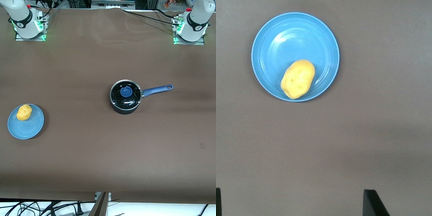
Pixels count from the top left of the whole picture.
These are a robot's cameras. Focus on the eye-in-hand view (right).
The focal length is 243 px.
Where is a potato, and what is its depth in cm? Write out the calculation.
Pixel: (297, 78)
Edges: (288, 97), (307, 60)
Apparent size = √((307 - 288)² + (97 - 60)²) = 42 px
Physical size ≈ 9.3 cm
Distance = focal length · physical size / apparent size = 243 · 9.3 / 42 = 53.8 cm
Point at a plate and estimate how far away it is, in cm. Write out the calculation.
Pixel: (271, 42)
Edges: (251, 57), (339, 57)
Apparent size = 339 - 251 = 88 px
Physical size ≈ 20.1 cm
Distance = focal length · physical size / apparent size = 243 · 20.1 / 88 = 55.5 cm
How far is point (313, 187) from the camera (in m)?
0.64
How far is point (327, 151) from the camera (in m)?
0.62
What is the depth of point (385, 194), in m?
0.64
